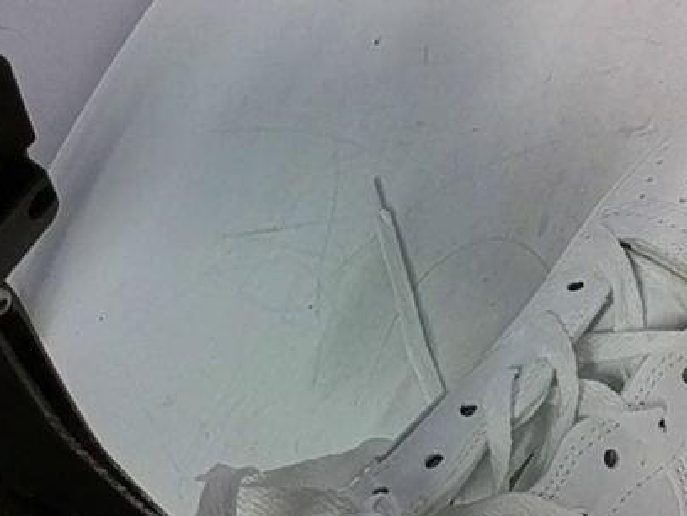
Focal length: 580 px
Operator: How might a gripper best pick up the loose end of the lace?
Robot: Pinch it gently across its narrow width.
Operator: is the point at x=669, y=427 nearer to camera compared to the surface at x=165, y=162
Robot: yes
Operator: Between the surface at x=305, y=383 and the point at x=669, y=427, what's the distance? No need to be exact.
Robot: 176 millimetres
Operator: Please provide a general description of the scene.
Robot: A white, laced item with punched eyelets and stitched edges occupies the lower right of a pale, scuffed surface. One end of a lace extends away from it across the surface. Dark parts, probably belonging to the gripper, are visible along the left edge.
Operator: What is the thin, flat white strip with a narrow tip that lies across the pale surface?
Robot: The end of a lace.
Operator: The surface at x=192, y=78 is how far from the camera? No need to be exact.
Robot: 422 millimetres.
